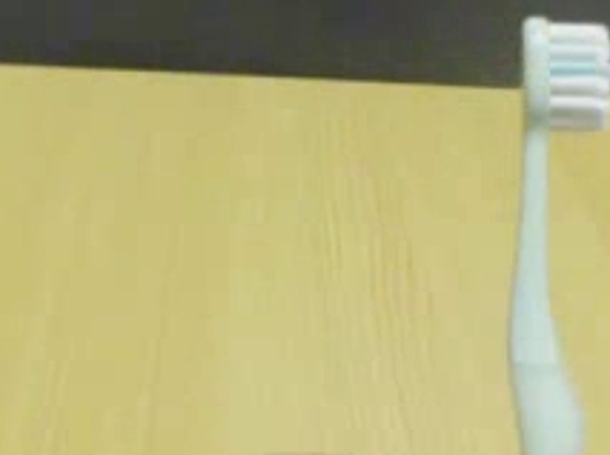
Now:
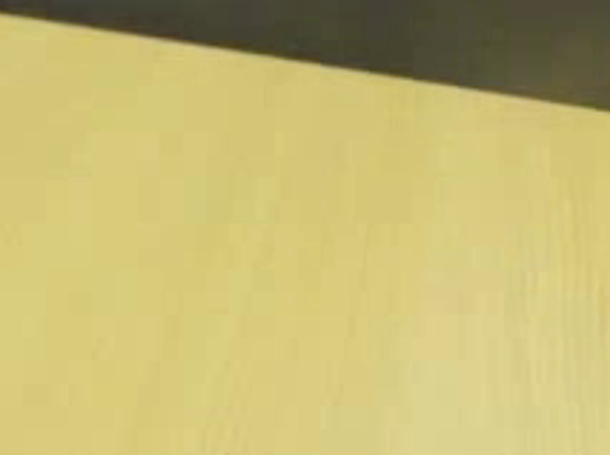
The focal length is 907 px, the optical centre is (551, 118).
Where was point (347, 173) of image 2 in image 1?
[147, 169]
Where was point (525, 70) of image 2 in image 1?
[322, 55]
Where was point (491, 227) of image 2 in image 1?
[291, 207]
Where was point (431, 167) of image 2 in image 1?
[228, 155]
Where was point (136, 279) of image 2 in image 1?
out of view
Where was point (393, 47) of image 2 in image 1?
[190, 46]
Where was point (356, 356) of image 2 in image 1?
[168, 344]
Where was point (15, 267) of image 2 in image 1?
out of view
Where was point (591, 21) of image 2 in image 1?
out of view
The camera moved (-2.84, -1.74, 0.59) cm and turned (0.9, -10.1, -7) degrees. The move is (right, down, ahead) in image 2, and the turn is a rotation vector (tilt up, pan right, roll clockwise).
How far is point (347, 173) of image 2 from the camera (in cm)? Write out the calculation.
In image 1: (147, 169)
Lens distortion: too large to triangulate
Depth by eye: about 50.6 cm
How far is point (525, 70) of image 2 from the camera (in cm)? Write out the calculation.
In image 1: (322, 55)
Lens distortion: too large to triangulate
Depth by eye: about 75.3 cm
